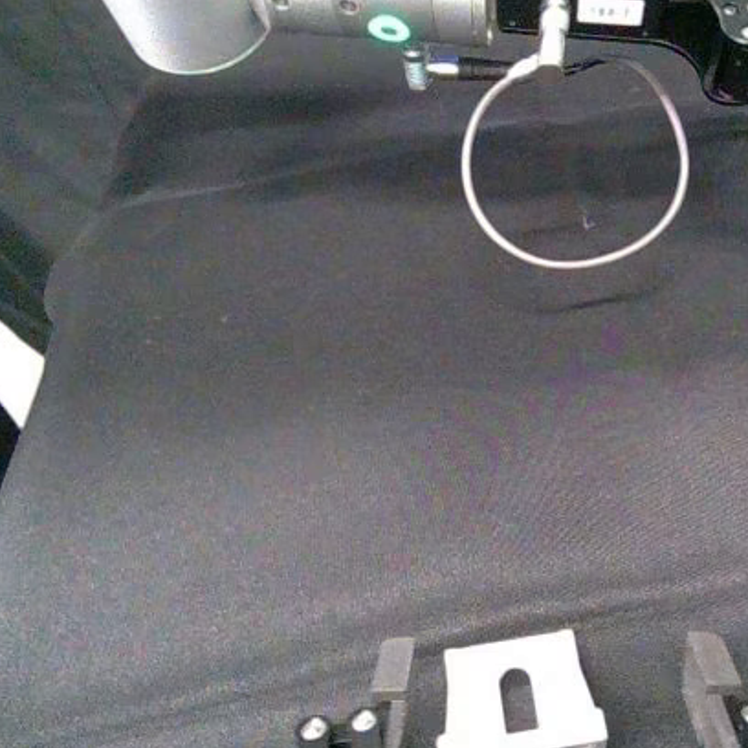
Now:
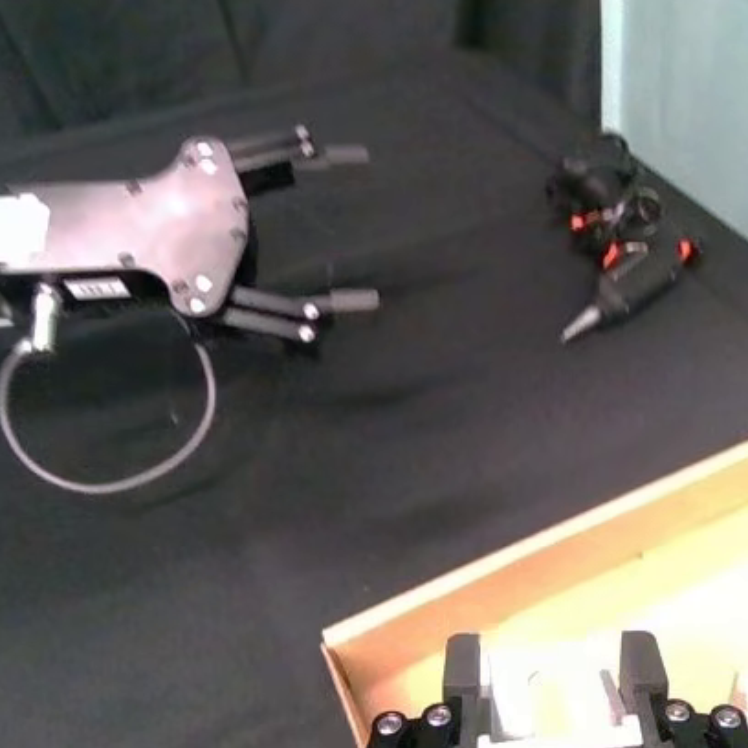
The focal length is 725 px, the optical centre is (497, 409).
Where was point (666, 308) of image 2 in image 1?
out of view
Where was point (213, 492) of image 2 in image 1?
[642, 307]
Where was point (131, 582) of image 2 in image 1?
[557, 383]
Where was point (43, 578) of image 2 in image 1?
[458, 361]
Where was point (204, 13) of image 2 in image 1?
out of view
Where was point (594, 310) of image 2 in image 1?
out of view
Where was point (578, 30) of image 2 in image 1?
out of view
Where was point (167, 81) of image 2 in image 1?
out of view
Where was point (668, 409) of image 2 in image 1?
out of view
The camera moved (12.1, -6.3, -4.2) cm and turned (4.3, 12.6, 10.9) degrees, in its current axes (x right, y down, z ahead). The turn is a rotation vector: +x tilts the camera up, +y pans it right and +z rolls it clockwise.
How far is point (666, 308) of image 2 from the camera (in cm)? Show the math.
Match in image 1: out of view, so can't triangulate
Depth ≈ 42.8 cm
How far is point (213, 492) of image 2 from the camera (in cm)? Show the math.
Match in image 1: (642, 307)
Lens distortion: small
Corrected for the turn = (642, 307) rotated by (-4.3, -12.6, -10.9) degrees = (465, 353)
Disparity in x = 465 - 213 = 252 px
Pixels from centre = 465 - 497 = -32 px
Depth = (focal length · move right - pixels from centre · move ahead) / disparity = (725 · 12.1 - (-32) · (-4.2)) / 252 = (8772.5 - 134.4) / 252 = 8638.1 / 252 = 34.3 cm
